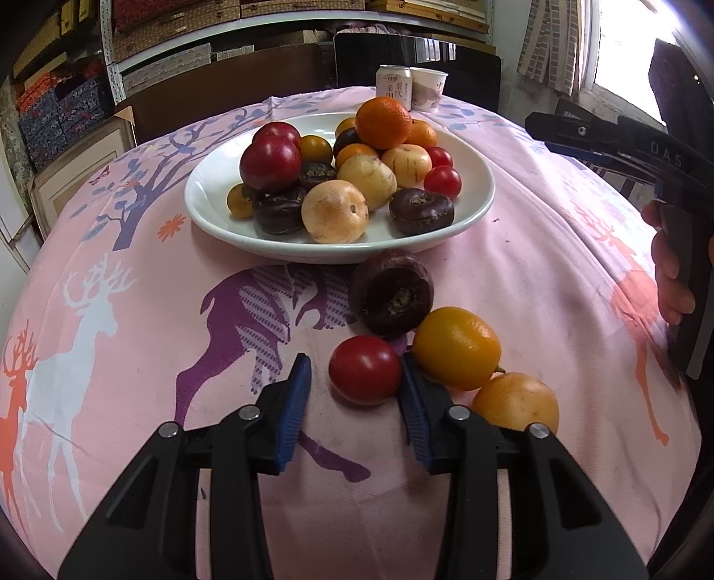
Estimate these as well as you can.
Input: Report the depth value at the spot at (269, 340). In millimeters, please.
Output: approx. 139 millimeters
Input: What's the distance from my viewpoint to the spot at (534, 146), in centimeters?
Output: approx. 32.2 centimeters
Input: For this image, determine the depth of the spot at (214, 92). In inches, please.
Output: approx. 30.3 inches
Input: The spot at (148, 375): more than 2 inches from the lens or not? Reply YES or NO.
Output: YES
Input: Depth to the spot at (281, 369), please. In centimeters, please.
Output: approx. 12.9 centimeters
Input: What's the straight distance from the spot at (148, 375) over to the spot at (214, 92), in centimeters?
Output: approx. 115.6 centimeters
